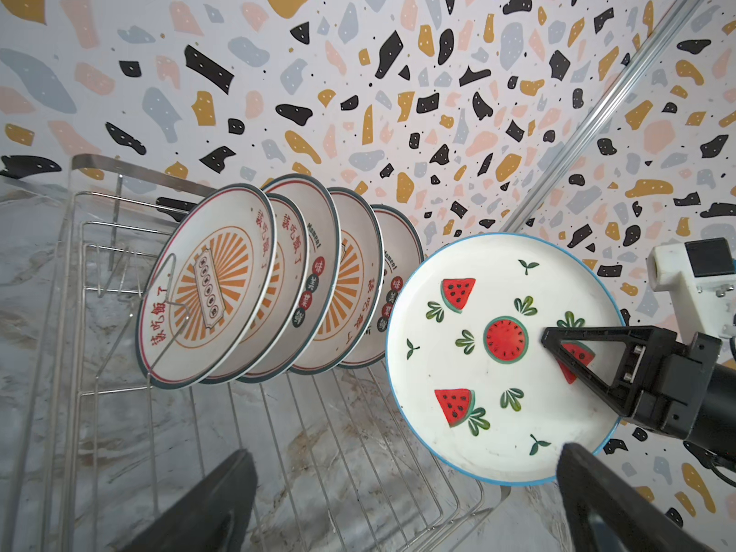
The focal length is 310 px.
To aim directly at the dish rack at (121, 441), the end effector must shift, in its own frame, down.
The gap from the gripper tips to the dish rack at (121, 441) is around 0.278 m.
